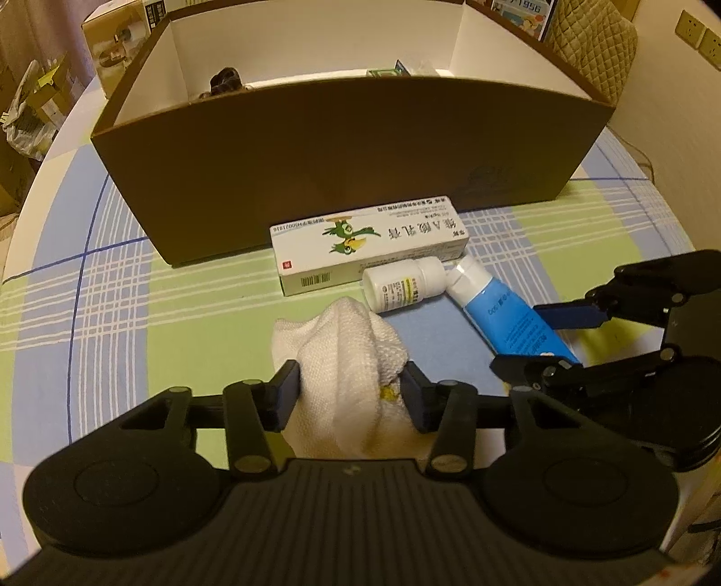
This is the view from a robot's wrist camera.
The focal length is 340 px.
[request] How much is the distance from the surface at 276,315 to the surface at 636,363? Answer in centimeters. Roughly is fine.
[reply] ~20 centimeters.
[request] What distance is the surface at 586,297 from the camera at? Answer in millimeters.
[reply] ~170 millimeters.
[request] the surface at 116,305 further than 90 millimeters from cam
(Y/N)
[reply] Y.
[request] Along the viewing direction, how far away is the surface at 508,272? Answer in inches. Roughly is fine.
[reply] ~9 inches.
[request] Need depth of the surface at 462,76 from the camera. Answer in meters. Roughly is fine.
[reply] ~0.35 meters.
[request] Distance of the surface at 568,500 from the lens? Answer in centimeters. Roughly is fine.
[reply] ~4 centimeters.
